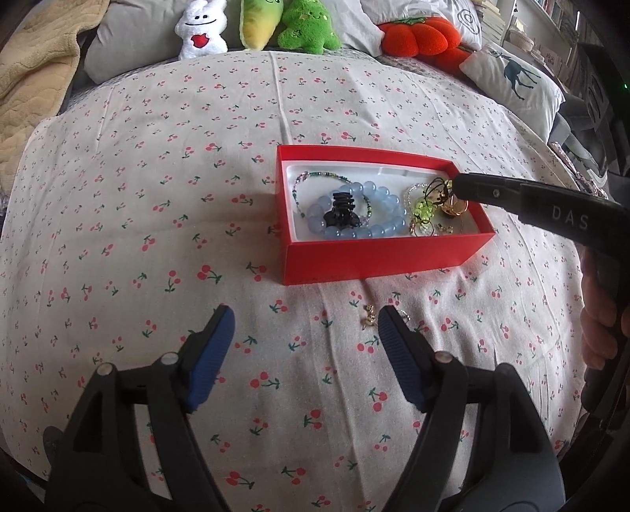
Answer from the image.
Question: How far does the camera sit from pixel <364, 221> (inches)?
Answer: 6.6 in.

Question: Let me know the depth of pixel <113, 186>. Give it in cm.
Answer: 20.3 cm.

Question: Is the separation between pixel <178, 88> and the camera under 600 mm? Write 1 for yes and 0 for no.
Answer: 1

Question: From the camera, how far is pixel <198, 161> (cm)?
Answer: 22.5 cm.

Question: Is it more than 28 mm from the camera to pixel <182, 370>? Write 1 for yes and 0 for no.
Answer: 1

